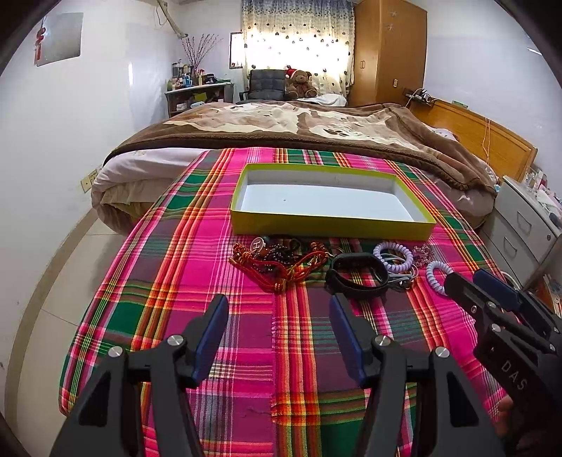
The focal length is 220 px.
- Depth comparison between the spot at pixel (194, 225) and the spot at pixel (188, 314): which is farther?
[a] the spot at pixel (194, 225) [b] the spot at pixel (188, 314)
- a
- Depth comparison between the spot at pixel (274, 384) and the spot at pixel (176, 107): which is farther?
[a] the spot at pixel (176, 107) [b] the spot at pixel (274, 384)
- a
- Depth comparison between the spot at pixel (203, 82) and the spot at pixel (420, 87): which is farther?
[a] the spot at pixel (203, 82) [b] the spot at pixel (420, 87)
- a
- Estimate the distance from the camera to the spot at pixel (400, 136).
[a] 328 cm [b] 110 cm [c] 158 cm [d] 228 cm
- b
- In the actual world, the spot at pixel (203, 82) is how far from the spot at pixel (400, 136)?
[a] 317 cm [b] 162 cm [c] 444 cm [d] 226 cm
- d
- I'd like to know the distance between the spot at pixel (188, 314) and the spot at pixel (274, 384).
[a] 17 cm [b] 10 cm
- b
